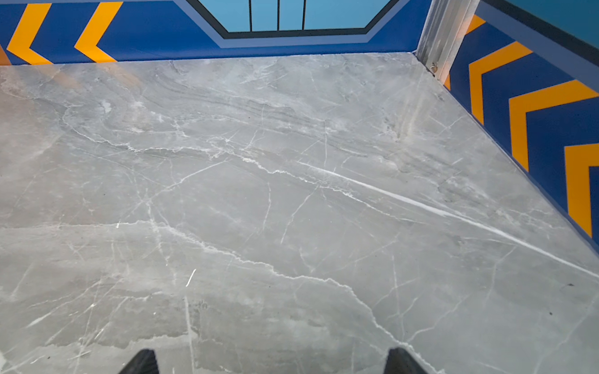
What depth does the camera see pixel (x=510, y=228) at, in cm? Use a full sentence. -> Pixel (x=510, y=228) sits 23.5 cm from the camera.
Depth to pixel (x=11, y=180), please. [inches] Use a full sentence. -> The estimated depth of pixel (x=11, y=180) from the camera is 8.9 in.
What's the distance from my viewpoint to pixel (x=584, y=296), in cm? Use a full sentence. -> Along the camera's viewing axis, pixel (x=584, y=296) is 20.2 cm out.
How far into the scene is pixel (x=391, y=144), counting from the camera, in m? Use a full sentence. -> From where the picture was taken, pixel (x=391, y=144) is about 0.293 m away.
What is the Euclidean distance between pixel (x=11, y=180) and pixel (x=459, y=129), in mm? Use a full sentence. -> Measured in 3D, the distance from pixel (x=11, y=180) to pixel (x=459, y=129) is 403 mm.
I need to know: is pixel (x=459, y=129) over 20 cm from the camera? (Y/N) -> Y
